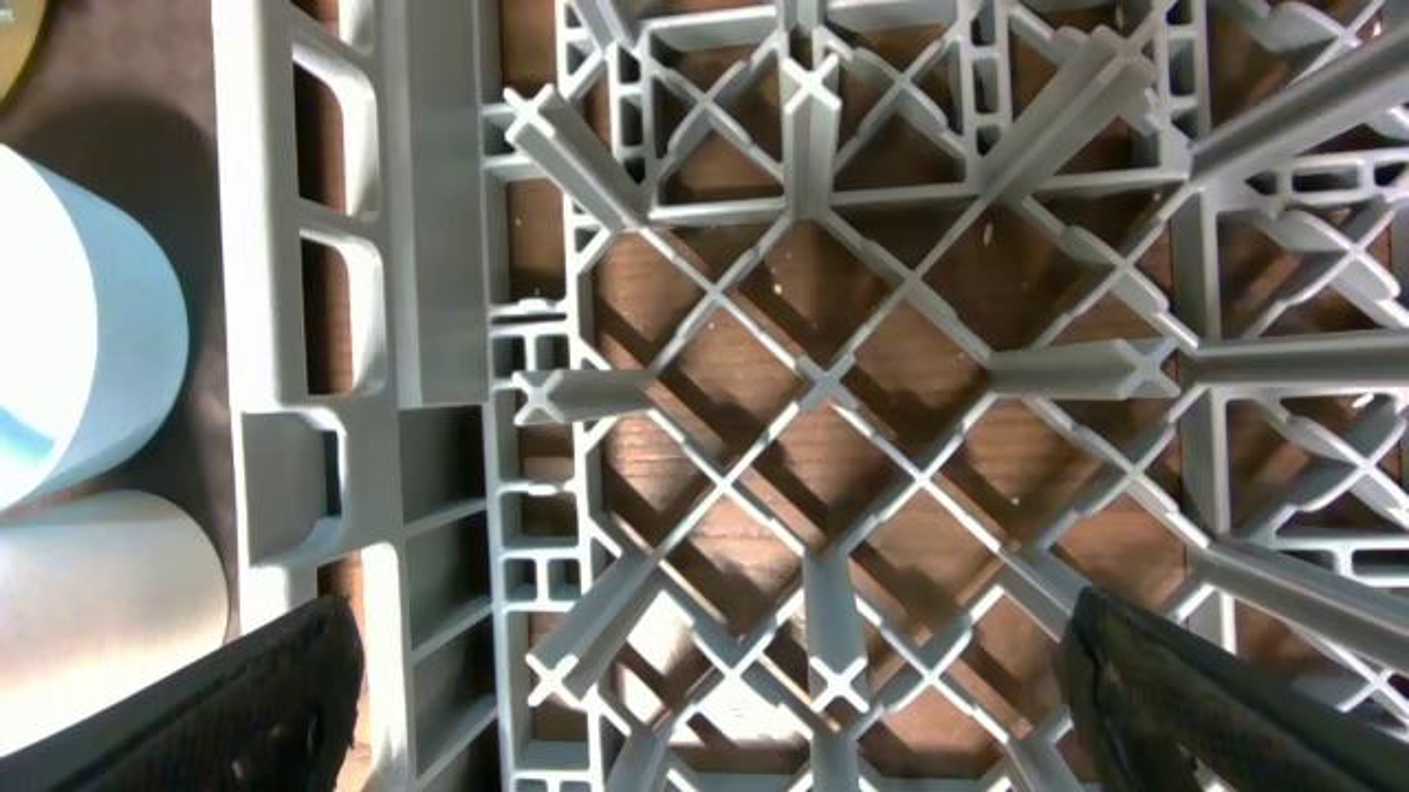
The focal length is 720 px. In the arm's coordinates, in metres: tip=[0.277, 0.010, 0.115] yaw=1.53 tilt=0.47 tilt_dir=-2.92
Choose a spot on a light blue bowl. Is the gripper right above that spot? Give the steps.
Light blue bowl: pixel (95, 339)
Spot straight below the gripper: (749, 526)
Error right in the picture ≈ -0.182 m
Error up in the picture ≈ 0.053 m
Picture right, in the arm's axes = (cos(yaw), sin(yaw)) = (cos(1.53), sin(1.53)) = (0.041, 0.999)
Picture up, in the arm's axes = (-sin(yaw), cos(yaw)) = (-0.999, 0.041)
Move = error right × picture right + error up × picture up = -0.182 × (0.041, 0.999) + 0.053 × (-0.999, 0.041) = (-0.060, -0.180) m
Goal = tip + move = (0.277, 0.010) + (-0.060, -0.180) = (0.217, -0.170) m
Distance to move = √((-0.060)² + (-0.180)²) = 0.190 m
Lined up (within 0.02 m)? 0.190 ≥ 0.02, so no
